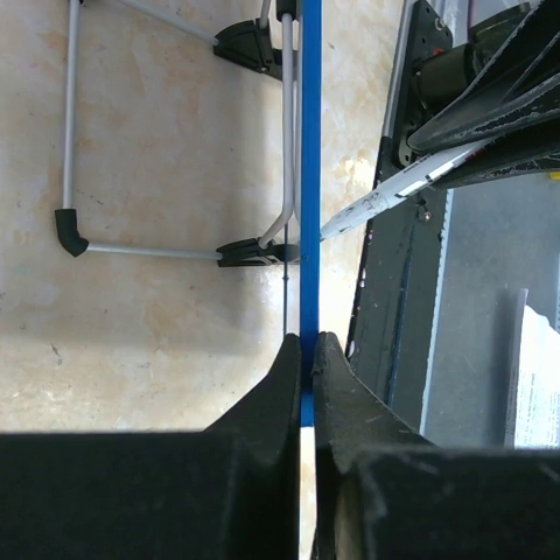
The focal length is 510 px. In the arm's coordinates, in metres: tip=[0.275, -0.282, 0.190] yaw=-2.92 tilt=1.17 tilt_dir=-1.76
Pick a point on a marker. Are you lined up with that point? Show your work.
Marker: pixel (428, 168)
Where the gripper would land if lowered straight down: (91, 345)
Error right in the image: about 0.050 m
Error up in the image: about 0.064 m
Image right, in the arm's axes = (cos(yaw), sin(yaw)) = (cos(-2.92), sin(-2.92)) = (-0.976, -0.220)
Image up, in the arm's axes = (-sin(yaw), cos(yaw)) = (0.220, -0.976)
Move = error right * image right + error up * image up = 0.050 * (-0.976, -0.220) + 0.064 * (0.220, -0.976) = (-0.035, -0.073) m
Goal = tip + move = (0.275, -0.282) + (-0.035, -0.073) = (0.240, -0.355) m
Distance to move = sqrt((-0.035)^2 + (-0.073)^2) = 0.081 m
Lined up (within 0.02 m)? 0.081 >= 0.02, so no
